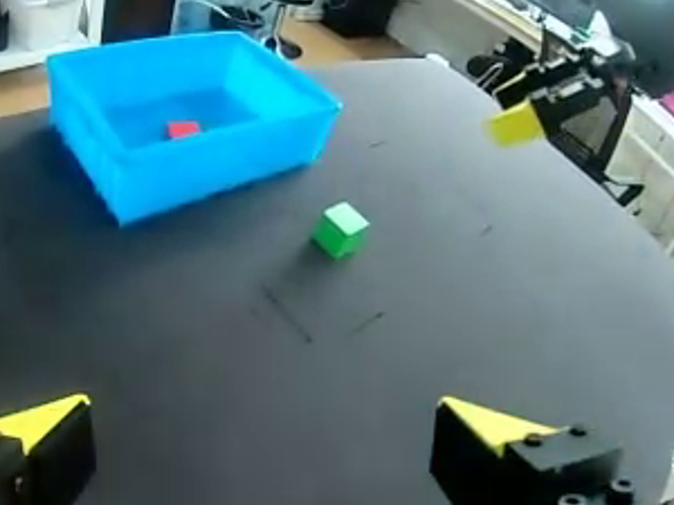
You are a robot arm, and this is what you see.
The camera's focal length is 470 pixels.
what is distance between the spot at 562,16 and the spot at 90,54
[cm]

The distance is about 268.3 centimeters.

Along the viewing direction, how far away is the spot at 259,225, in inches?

The depth is 15.1 inches.

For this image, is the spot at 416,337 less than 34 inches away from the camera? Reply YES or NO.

YES.

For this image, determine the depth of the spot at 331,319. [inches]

Looks like 13.5 inches.

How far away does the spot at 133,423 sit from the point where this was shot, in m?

Approximately 0.238 meters.

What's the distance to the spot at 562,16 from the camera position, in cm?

The camera is 223.5 centimeters from the spot at 562,16.

